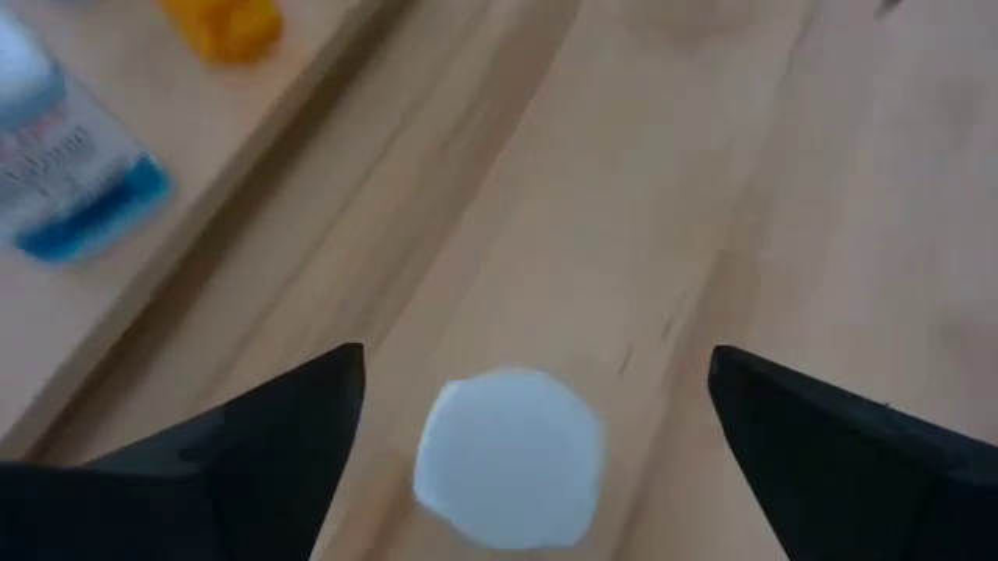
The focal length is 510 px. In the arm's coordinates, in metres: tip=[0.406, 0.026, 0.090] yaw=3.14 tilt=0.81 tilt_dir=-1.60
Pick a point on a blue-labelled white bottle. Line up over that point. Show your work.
Blue-labelled white bottle: at (84, 184)
Where the gripper would land: (523, 444)
Offset right in the image ≈ -0.135 m
Offset up in the image ≈ 0.063 m
Image right, in the arm's axes = (cos(yaw), sin(yaw)) = (cos(3.14), sin(3.14)) = (-1.000, 0.002)
Image up, in the arm's axes = (-sin(yaw), cos(yaw)) = (-0.002, -1.000)
Move = offset right · image right + offset up · image up = -0.135 · (-1.000, 0.002) + 0.063 · (-0.002, -1.000) = (0.135, -0.063) m
New position = tip + move = (0.406, 0.026) + (0.135, -0.063) = (0.541, -0.037) m
Distance to move = √(0.135² + (-0.063)²) = 0.149 m
Lined up already (within 0.02 m)? 0.149 ≥ 0.02, so no
